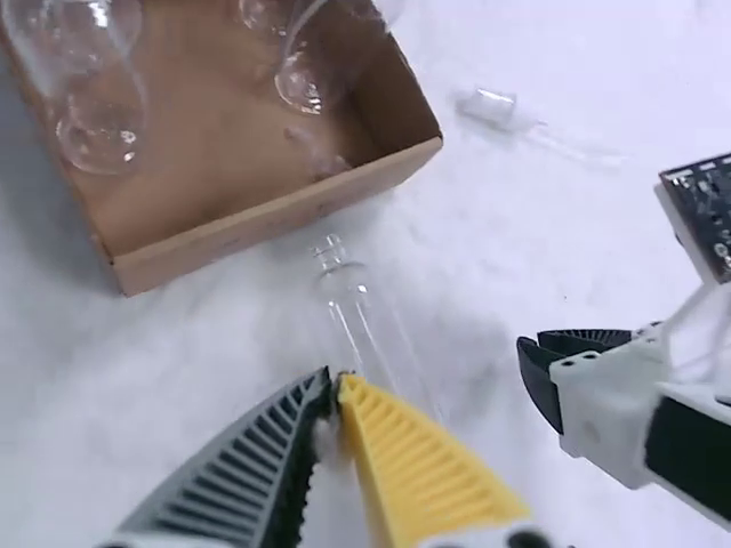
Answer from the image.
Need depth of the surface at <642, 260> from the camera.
14.0 inches
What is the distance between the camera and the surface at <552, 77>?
14.5 inches
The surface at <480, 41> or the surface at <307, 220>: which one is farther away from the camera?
the surface at <480, 41>
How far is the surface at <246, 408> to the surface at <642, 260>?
11.1 inches
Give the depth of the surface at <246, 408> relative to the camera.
9.5 inches
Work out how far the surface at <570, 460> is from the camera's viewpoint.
11.7 inches
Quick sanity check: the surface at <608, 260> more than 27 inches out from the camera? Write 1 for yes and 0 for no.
0
